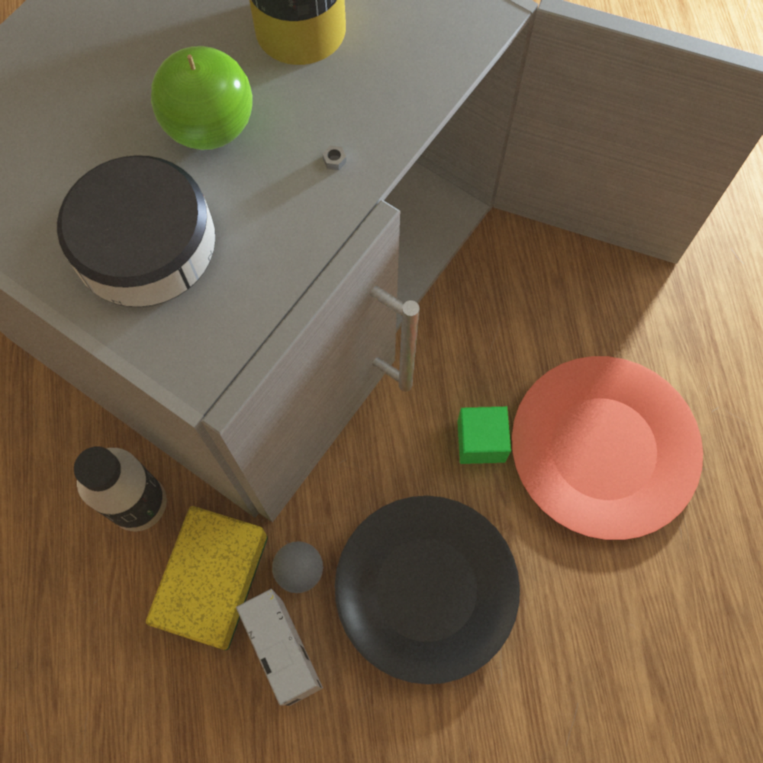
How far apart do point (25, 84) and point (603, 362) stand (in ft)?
1.624

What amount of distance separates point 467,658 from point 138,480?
11.16 inches

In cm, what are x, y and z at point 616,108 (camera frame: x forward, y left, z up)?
(66.6, -17.2, 20.0)

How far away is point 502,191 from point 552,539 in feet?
1.019

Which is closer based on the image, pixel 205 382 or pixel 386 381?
pixel 205 382

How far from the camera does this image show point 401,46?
0.595 m

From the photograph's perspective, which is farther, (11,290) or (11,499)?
(11,499)

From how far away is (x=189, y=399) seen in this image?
0.512 m

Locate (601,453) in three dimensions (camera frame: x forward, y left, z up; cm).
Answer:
(76.3, -18.5, -6.1)

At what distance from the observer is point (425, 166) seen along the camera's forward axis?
0.851m

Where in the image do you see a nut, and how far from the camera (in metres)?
(334, 152), 0.563 metres

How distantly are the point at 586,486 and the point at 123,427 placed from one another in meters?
0.394

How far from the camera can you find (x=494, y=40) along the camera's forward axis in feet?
1.956

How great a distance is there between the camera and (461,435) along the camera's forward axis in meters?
0.745

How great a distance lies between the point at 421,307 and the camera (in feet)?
2.668

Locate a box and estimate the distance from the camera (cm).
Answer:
[279,648], 63.8 cm

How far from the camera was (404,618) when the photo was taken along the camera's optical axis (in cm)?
71.8

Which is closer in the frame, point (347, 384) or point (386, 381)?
point (347, 384)

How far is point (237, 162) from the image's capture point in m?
0.565
